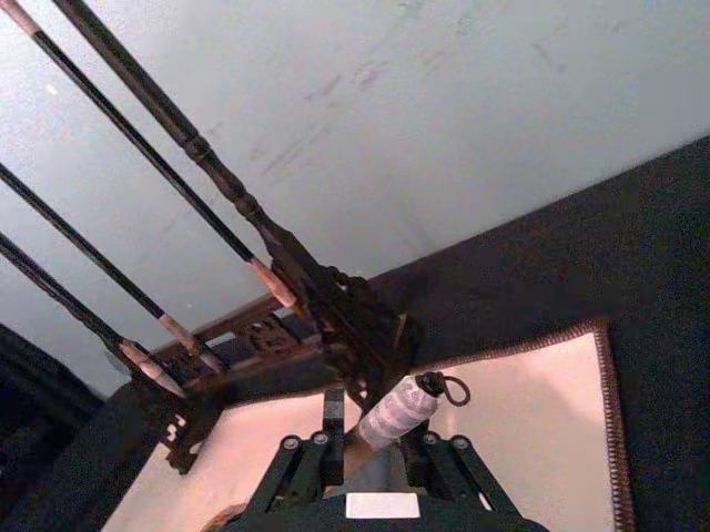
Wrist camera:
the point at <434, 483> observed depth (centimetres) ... 13.2
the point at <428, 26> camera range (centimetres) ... 31.0
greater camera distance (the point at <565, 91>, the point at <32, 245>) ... point at <32, 245>
